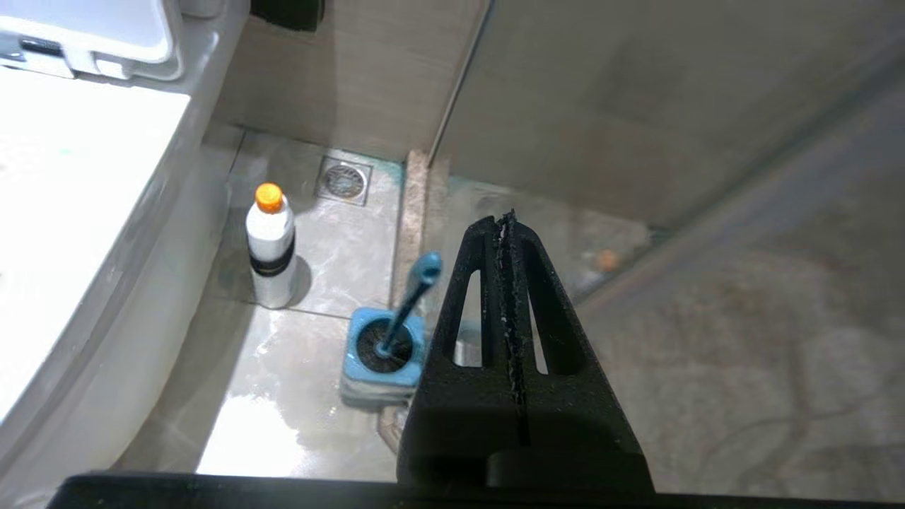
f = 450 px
**Would the lens need a shorter focus distance for the floor drain than for the orange cap located at (269,195)?
A. yes B. no**
B. no

**Does the floor drain fail to be farther from the lens than the orange cap located at (269,195)?
A. yes B. no**
B. no

